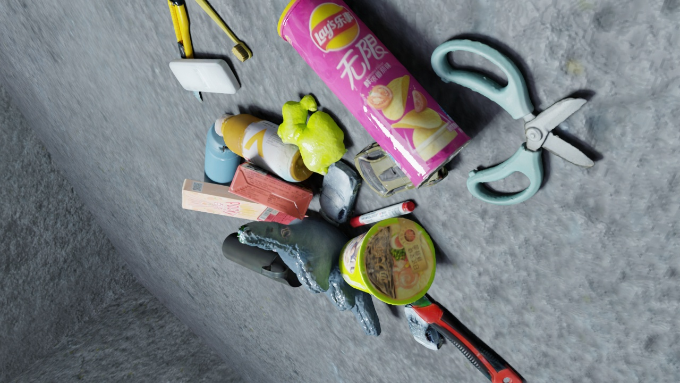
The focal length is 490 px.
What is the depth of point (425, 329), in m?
0.77
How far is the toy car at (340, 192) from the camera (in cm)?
71.0
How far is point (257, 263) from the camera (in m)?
1.02
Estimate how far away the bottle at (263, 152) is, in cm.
73.2
